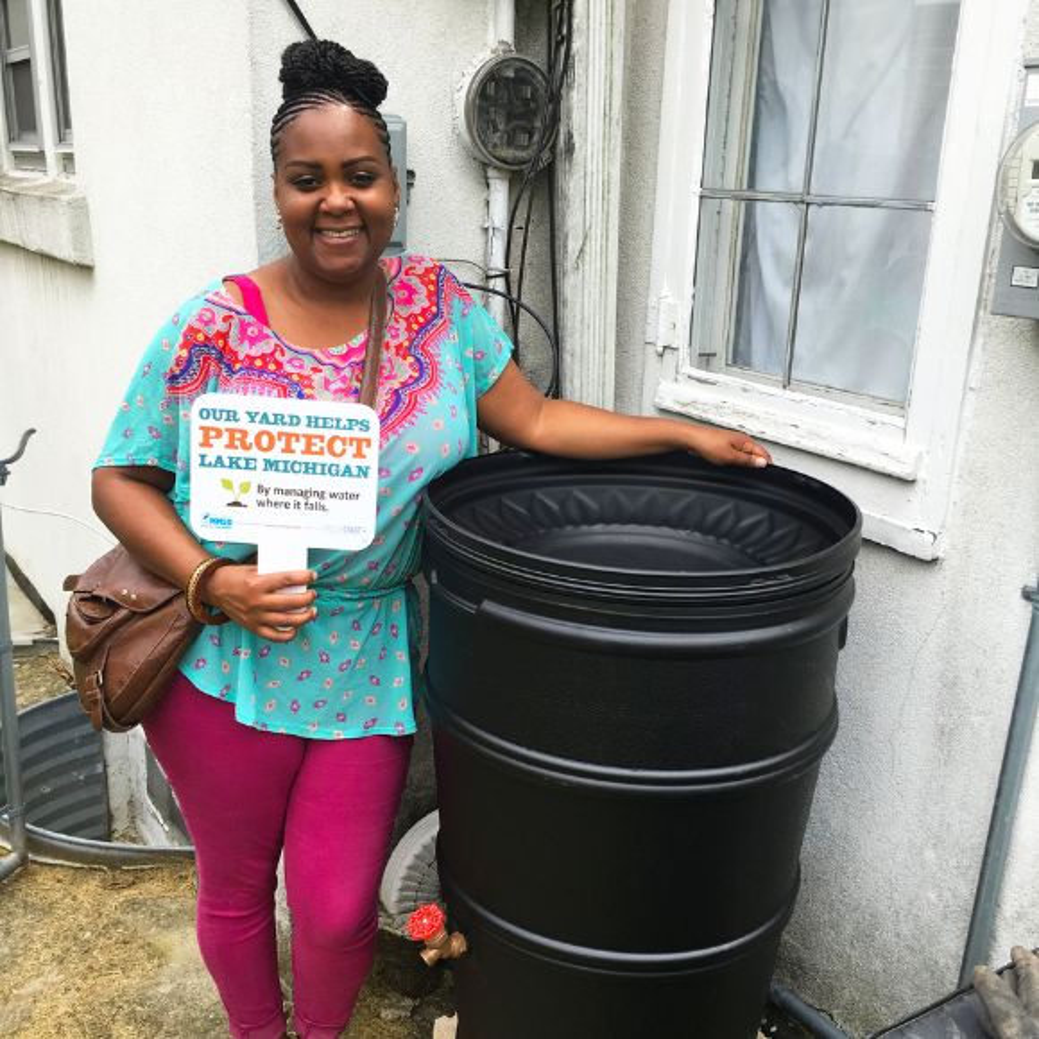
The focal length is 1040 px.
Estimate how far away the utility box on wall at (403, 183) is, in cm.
218.8
